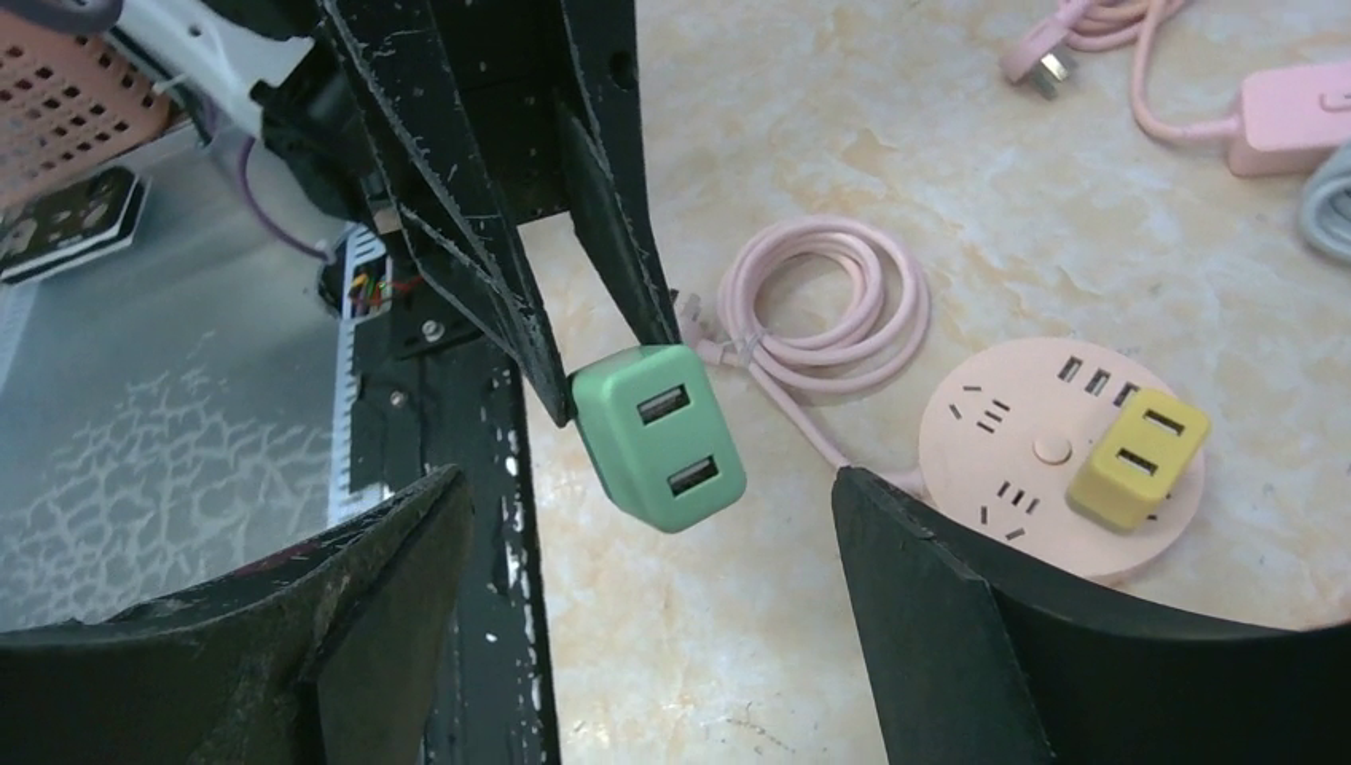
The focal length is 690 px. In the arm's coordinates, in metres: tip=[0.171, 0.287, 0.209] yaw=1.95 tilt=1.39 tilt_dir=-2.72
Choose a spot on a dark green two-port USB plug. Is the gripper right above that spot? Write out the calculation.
Dark green two-port USB plug: pixel (653, 431)
Where the gripper would land: (664, 490)
Offset right in the picture ≈ -0.001 m
Offset up in the picture ≈ 0.011 m
Picture right, in the arm's axes = (cos(yaw), sin(yaw)) = (cos(1.95), sin(1.95)) = (-0.370, 0.929)
Picture up, in the arm's axes = (-sin(yaw), cos(yaw)) = (-0.929, -0.370)
Move = offset right * picture right + offset up * picture up = -0.001 * (-0.370, 0.929) + 0.011 * (-0.929, -0.370) = (-0.010, -0.005) m
Goal = tip + move = (0.171, 0.287) + (-0.010, -0.005) = (0.161, 0.282) m
Distance to move = sqrt((-0.010)^2 + (-0.005)^2) = 0.011 m
Lined up (within 0.02 m)? 0.011 < 0.02, so yes
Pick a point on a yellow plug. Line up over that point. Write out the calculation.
Yellow plug: pixel (1141, 455)
Where the gripper would land: (664, 490)
Offset right in the picture ≈ 0.138 m
Offset up in the picture ≈ 0.040 m
Picture right, in the arm's axes = (cos(yaw), sin(yaw)) = (cos(1.95), sin(1.95)) = (-0.370, 0.929)
Picture up, in the arm's axes = (-sin(yaw), cos(yaw)) = (-0.929, -0.370)
Move = offset right * picture right + offset up * picture up = 0.138 * (-0.370, 0.929) + 0.040 * (-0.929, -0.370) = (-0.088, 0.113) m
Goal = tip + move = (0.171, 0.287) + (-0.088, 0.113) = (0.083, 0.400) m
Distance to move = sqrt((-0.088)^2 + 0.113^2) = 0.143 m
Lined up already (within 0.02 m)? 0.143 >= 0.02, so no
